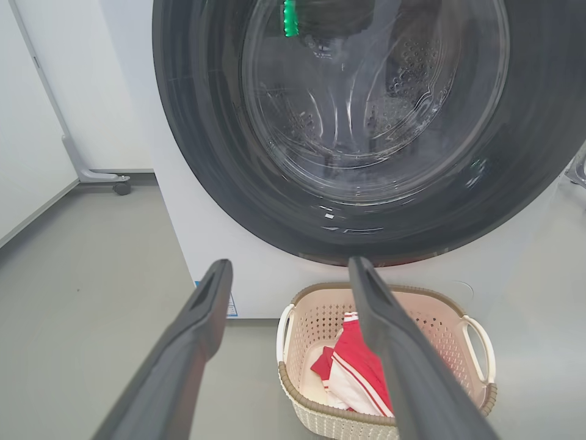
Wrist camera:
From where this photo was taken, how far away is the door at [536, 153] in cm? approx. 33 centimetres
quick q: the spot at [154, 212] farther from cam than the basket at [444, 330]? yes
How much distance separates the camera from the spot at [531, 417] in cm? approx. 46 centimetres
